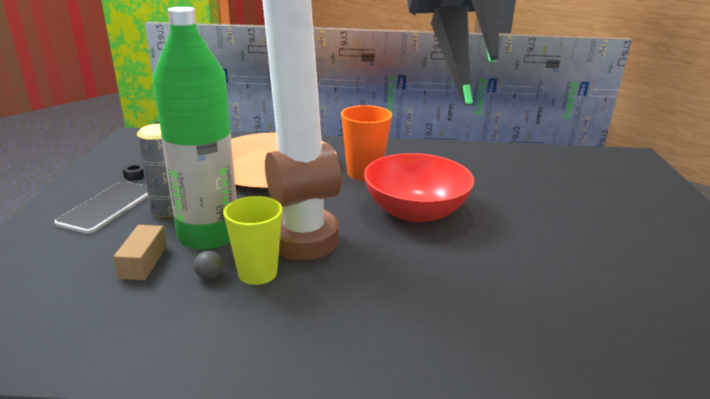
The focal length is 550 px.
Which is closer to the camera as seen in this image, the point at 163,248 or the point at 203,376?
the point at 203,376

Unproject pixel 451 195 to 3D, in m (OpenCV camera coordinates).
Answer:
(0.154, -0.007, 0.876)

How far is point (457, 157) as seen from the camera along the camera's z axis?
3.461 feet

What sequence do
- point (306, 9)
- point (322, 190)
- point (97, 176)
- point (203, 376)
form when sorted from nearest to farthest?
1. point (203, 376)
2. point (306, 9)
3. point (322, 190)
4. point (97, 176)

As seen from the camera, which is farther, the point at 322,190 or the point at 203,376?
the point at 322,190

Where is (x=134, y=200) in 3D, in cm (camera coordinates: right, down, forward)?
(-34.5, 0.2, 85.7)

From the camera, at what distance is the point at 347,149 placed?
3.081ft

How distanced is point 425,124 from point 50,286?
36.83 inches

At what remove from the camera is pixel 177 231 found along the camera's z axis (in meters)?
0.766

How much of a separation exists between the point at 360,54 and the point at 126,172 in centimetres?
62.1

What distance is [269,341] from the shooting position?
1.974ft

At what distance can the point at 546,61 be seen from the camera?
128.4 centimetres

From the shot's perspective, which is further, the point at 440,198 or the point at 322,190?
the point at 440,198

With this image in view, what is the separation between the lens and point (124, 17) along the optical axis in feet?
8.605

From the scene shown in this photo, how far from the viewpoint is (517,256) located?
0.760 meters

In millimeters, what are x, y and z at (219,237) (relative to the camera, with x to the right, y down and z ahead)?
(-187, 53, 758)

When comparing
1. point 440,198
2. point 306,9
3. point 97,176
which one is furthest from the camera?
point 97,176

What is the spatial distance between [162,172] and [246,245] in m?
0.220

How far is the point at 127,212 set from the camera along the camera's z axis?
2.758 feet

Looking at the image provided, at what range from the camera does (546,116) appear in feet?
4.422

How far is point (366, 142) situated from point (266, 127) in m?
0.550

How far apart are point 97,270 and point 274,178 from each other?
0.259 m

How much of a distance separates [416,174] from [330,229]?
233 mm
